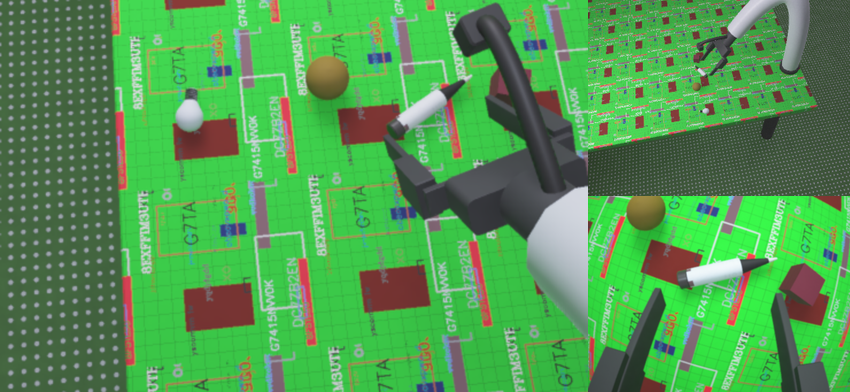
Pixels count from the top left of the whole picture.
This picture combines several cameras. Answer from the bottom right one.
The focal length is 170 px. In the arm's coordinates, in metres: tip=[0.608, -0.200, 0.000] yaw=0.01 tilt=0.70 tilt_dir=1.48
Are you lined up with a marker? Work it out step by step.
Marker: at (719, 271)
Going straight down, the gripper lands at: (716, 296)
Error right in the picture ≈ 0.001 m
Error up in the picture ≈ 0.024 m
Picture right, in the arm's axes = (cos(yaw), sin(yaw)) = (cos(0.01), sin(0.01)) = (1.000, 0.010)
Picture up, in the arm's axes = (-sin(yaw), cos(yaw)) = (-0.010, 1.000)
Move = error right · picture right + error up · picture up = 0.001 · (1.000, 0.010) + 0.024 · (-0.010, 1.000) = (0.001, 0.024) m
Target = tip + move = (0.608, -0.200) + (0.001, 0.024) = (0.609, -0.176) m
Length of the move = √(0.001² + 0.024²) = 0.024 m
Lined up (within 0.02 m)? 0.024 ≥ 0.02, so no
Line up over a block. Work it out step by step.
Block: at (802, 284)
Going straight down, the gripper lands at: (716, 296)
Error right in the picture ≈ 0.075 m
Error up in the picture ≈ 0.014 m
Picture right, in the arm's axes = (cos(yaw), sin(yaw)) = (cos(0.01), sin(0.01)) = (1.000, 0.010)
Picture up, in the arm's axes = (-sin(yaw), cos(yaw)) = (-0.010, 1.000)
Move = error right · picture right + error up · picture up = 0.075 · (1.000, 0.010) + 0.014 · (-0.010, 1.000) = (0.075, 0.015) m
Target = tip + move = (0.608, -0.200) + (0.075, 0.015) = (0.683, -0.185) m
Length of the move = √(0.075² + 0.015²) = 0.076 m
Lined up to begin with (within 0.02 m)? 0.076 ≥ 0.02, so no
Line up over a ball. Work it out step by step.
Ball: at (645, 210)
Going straight down, the gripper lands at: (716, 296)
Error right in the picture ≈ -0.064 m
Error up in the picture ≈ 0.072 m
Picture right, in the arm's axes = (cos(yaw), sin(yaw)) = (cos(0.01), sin(0.01)) = (1.000, 0.010)
Picture up, in the arm's axes = (-sin(yaw), cos(yaw)) = (-0.010, 1.000)
Move = error right · picture right + error up · picture up = -0.064 · (1.000, 0.010) + 0.072 · (-0.010, 1.000) = (-0.065, 0.071) m
Target = tip + move = (0.608, -0.200) + (-0.065, 0.071) = (0.543, -0.129) m
Length of the move = √((-0.065)² + 0.071²) = 0.096 m
Lined up to begin with (within 0.02 m)? 0.096 ≥ 0.02, so no
